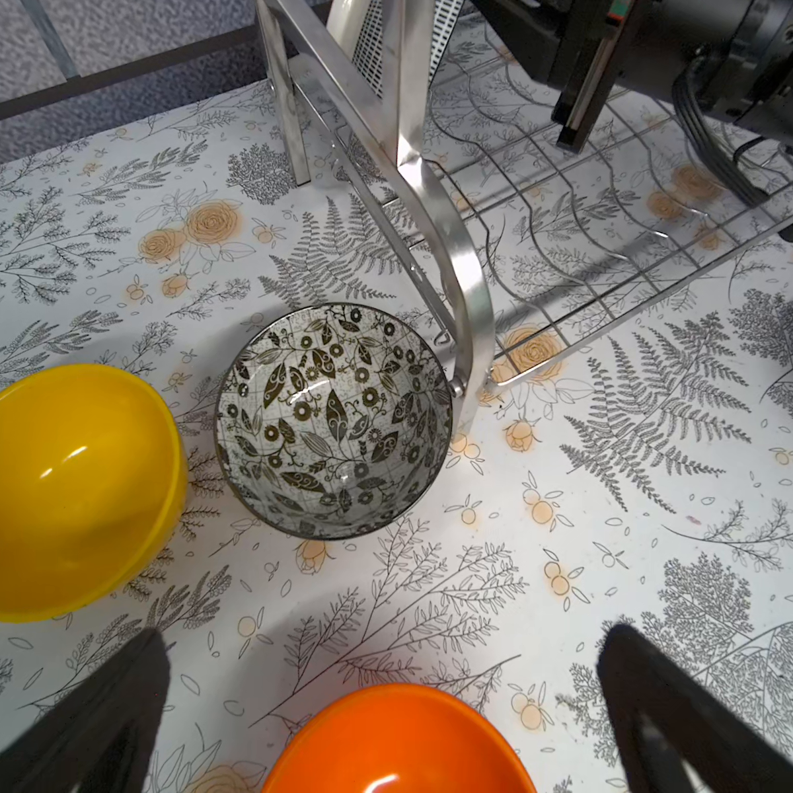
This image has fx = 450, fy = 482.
Q: Would the fingers be to the left of the dish rack near 560,238 in this picture? Reply YES or NO.
A: YES
Q: Please indicate whether the gripper jaws are to the right or left of the yellow bowl near 57,488 in the image.
A: right
Q: right or left: where does the black-flowered bowl near 335,400 have to go to get to the dish rack near 560,238?
A: right
Q: Which way in the image, up or down, should the robot move the black-flowered bowl near 335,400 to put it at the dish rack near 560,238?
A: up
Q: To be placed on the yellow bowl near 57,488, does the dish rack near 560,238 have to go down or up in the frame?
A: down
